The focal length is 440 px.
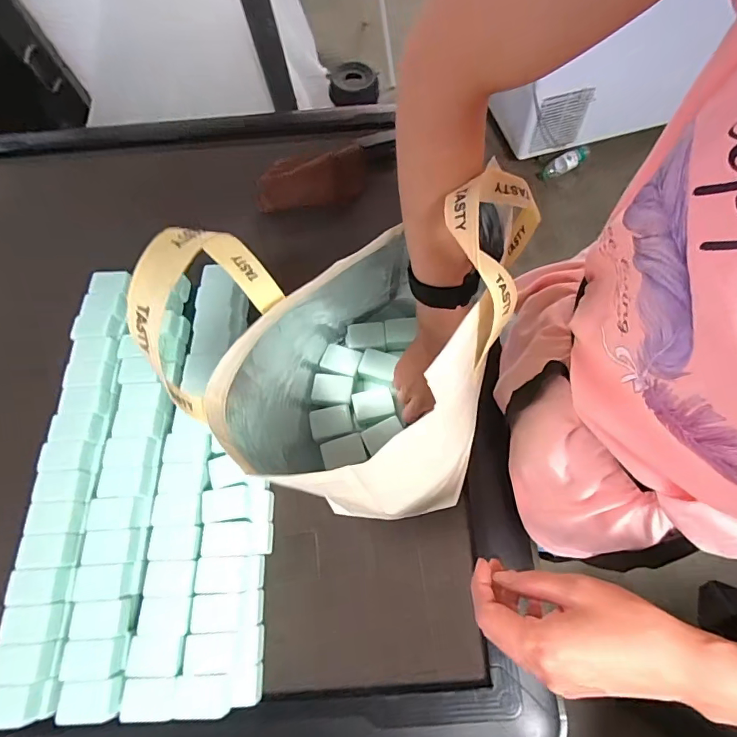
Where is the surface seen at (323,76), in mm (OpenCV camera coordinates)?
(-154, -1049, 1606)

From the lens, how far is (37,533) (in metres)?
0.524

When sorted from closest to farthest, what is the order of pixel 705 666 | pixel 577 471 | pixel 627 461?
1. pixel 705 666
2. pixel 627 461
3. pixel 577 471

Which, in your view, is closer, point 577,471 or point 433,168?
point 433,168

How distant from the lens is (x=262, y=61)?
1.222m

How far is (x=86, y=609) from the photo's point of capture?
1.586 feet

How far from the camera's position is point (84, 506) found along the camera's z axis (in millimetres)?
545

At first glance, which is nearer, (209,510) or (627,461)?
(627,461)

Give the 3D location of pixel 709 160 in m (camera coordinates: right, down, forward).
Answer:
(0.128, -0.078, 0.158)

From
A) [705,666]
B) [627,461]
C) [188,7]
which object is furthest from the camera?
[188,7]

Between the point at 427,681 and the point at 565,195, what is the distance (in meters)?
1.717

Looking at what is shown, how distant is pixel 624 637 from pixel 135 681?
455mm

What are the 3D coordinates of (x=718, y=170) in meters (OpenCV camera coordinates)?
(0.129, -0.073, 0.155)

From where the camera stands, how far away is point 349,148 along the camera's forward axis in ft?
2.424

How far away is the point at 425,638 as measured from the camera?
489 mm

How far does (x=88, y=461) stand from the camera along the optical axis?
56.2 centimetres

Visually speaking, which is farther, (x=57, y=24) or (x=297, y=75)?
(x=297, y=75)

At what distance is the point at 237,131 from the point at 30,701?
2.754ft

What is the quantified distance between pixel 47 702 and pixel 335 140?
852 millimetres

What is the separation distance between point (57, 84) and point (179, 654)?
5.137 ft

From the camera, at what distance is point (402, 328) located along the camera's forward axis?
58.6 centimetres

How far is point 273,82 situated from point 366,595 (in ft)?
4.449

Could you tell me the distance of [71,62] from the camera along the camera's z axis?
4.228 feet
